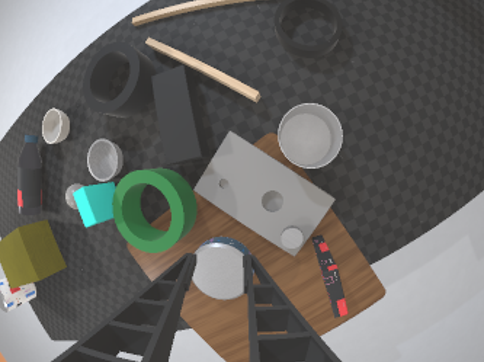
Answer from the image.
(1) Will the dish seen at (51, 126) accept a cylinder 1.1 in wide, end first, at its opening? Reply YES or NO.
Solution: YES.
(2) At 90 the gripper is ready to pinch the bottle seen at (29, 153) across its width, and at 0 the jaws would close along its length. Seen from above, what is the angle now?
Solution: 83°.
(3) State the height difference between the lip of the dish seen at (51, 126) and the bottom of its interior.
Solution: 0.9 in.
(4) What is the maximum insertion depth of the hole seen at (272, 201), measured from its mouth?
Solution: 0.4 in.
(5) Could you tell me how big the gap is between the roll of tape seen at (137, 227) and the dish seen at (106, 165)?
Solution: 1.2 in.
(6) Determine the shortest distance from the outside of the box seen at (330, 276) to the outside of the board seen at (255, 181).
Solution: 0.3 in.
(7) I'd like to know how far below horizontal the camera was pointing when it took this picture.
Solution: 79°.
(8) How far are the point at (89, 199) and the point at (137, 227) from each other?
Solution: 3.1 in.
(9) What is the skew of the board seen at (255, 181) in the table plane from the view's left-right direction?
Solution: 33°.
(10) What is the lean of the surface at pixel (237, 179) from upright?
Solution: 90°.
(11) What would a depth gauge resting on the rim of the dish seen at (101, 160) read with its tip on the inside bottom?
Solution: 0.7 in.
